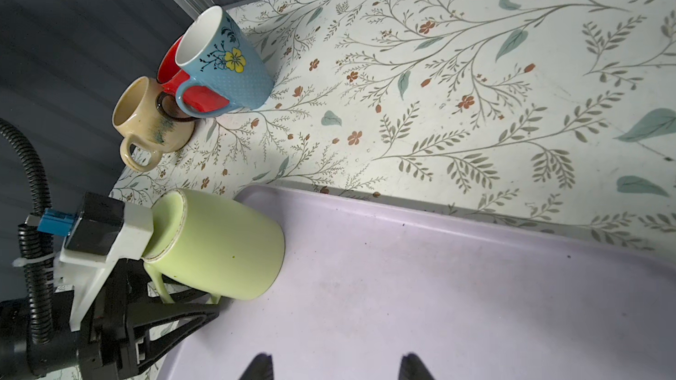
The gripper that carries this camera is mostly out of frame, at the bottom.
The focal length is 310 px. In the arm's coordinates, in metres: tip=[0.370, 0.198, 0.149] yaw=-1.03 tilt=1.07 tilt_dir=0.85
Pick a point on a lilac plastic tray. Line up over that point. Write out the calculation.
Lilac plastic tray: at (482, 307)
Spot straight below the gripper: (438, 376)
Error right in the image ≈ 0.036 m
Error up in the image ≈ 0.036 m
Image right, in the arm's axes = (cos(yaw), sin(yaw)) = (cos(-1.03), sin(-1.03)) = (0.515, -0.857)
Image up, in the arm's axes = (-sin(yaw), cos(yaw)) = (0.857, 0.515)
Move = error right * image right + error up * image up = 0.036 * (0.515, -0.857) + 0.036 * (0.857, 0.515) = (0.049, -0.012) m
New position = tip + move = (0.370, 0.198) + (0.049, -0.012) = (0.419, 0.186) m
Length of the move = sqrt(0.049^2 + (-0.012)^2) = 0.050 m
Lined up before the move (within 0.02 m)? 0.050 >= 0.02, so no
